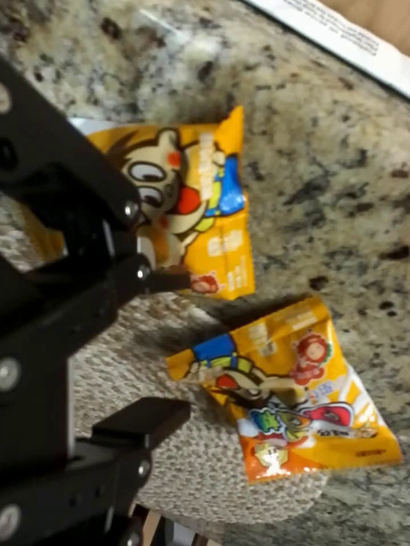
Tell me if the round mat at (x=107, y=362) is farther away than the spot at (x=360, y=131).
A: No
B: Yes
B
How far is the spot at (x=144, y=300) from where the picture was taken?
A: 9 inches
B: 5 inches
A
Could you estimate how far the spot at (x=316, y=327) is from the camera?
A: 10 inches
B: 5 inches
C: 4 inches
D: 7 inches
D
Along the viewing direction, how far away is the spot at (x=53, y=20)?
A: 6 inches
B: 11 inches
A
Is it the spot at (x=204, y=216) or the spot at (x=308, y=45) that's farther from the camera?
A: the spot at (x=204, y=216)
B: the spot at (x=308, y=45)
B
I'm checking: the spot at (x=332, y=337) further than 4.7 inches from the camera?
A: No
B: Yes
B
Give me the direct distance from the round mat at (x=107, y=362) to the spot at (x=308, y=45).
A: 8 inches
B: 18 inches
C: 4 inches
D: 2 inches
A
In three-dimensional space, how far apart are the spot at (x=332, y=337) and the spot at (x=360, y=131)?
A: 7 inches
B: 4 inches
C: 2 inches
B
